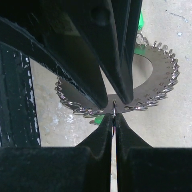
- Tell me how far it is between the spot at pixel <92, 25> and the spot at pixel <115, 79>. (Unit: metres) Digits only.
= 0.039
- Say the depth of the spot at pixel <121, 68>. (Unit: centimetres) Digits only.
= 10.8
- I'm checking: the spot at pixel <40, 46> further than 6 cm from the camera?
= yes
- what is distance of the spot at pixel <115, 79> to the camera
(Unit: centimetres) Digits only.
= 10.7
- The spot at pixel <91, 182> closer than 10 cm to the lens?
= yes
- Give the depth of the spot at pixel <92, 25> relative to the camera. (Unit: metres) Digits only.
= 0.077
